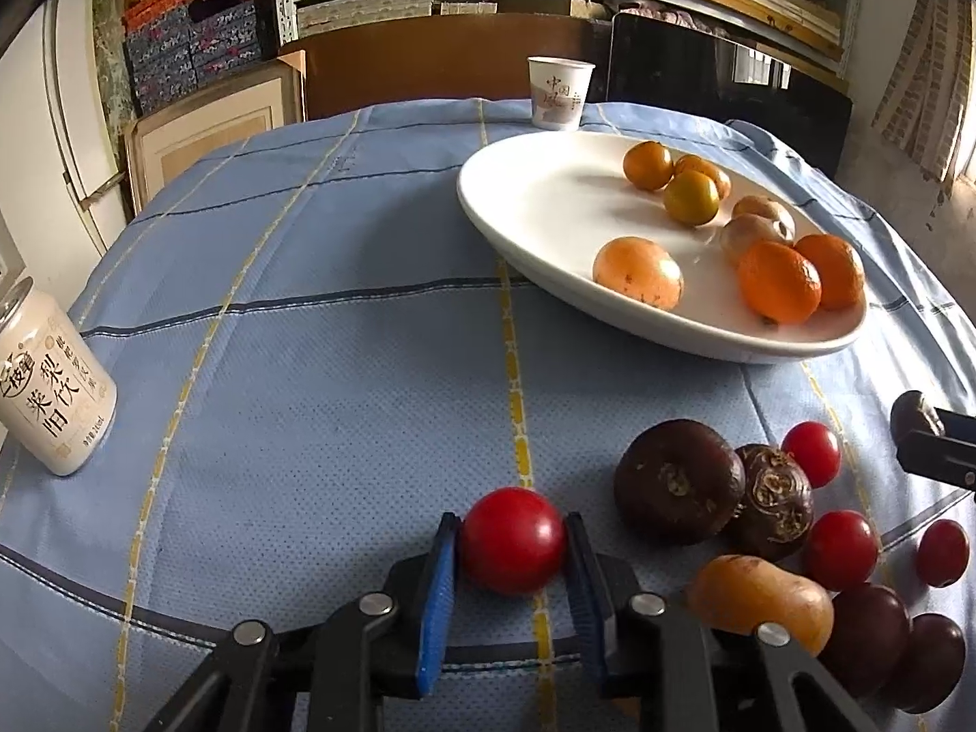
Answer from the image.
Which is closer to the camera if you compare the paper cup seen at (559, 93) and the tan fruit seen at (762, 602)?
tan fruit

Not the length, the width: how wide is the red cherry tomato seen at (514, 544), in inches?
1.1

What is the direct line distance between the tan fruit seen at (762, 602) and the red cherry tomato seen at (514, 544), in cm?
6.6

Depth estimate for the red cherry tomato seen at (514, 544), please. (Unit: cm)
10.3

